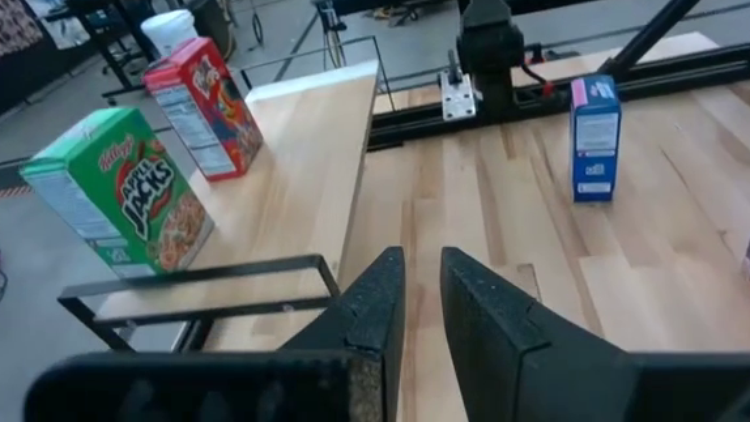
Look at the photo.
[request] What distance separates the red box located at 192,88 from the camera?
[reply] 37.6cm.
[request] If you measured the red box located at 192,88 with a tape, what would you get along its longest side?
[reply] 12.6cm.
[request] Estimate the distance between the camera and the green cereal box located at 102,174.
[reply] 27.5cm.
